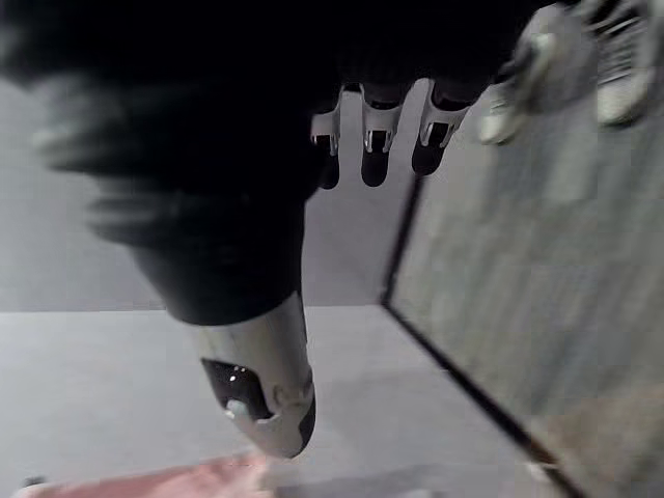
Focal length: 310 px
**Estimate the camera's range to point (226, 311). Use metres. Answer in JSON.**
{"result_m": 0.070}

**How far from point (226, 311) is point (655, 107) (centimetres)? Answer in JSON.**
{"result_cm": 81.3}

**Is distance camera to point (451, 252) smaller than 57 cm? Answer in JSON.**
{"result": false}

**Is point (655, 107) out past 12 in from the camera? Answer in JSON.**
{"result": true}

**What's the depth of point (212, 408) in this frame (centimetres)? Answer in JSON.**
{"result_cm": 70.2}

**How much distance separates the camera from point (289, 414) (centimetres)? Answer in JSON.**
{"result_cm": 9.8}

